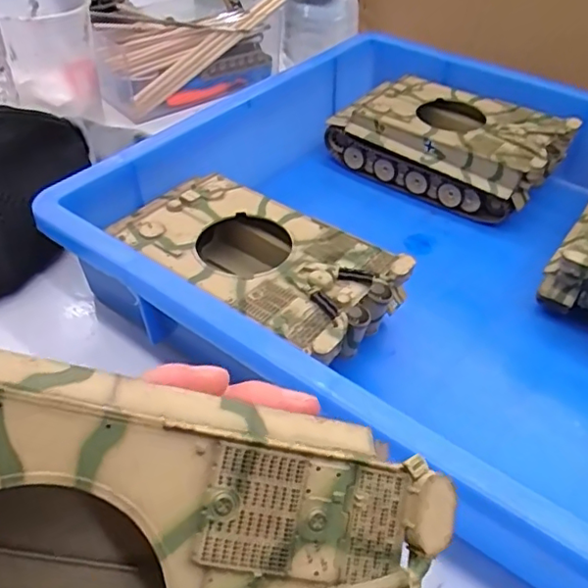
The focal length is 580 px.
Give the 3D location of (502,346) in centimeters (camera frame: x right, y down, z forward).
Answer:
(13.0, 3.3, 36.4)

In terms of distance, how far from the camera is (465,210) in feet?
1.493

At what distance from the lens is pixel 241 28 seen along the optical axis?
0.597m

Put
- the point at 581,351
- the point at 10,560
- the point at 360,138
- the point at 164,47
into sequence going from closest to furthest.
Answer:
the point at 10,560 < the point at 581,351 < the point at 360,138 < the point at 164,47

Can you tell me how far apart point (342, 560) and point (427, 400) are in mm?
203

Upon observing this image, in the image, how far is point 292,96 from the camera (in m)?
0.483

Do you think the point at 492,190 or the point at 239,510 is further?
the point at 492,190

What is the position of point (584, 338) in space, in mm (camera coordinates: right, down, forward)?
(183, 28, 368)

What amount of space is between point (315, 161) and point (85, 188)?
0.224 meters

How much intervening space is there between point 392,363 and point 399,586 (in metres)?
0.213

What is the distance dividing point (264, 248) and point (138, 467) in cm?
28.4

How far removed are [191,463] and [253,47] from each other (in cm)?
57.2

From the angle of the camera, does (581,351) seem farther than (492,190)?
No

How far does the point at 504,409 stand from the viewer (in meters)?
0.327

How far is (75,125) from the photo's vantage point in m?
0.465

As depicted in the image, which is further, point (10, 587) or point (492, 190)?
point (492, 190)

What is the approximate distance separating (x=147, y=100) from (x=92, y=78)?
52mm

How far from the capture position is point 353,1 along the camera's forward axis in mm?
618

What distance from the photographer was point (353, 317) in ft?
0.960

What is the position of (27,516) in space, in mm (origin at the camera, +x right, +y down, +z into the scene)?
(-68, 57, 150)

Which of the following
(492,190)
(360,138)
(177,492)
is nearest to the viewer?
(177,492)

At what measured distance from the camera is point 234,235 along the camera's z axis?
15.68 inches

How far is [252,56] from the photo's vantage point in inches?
24.50
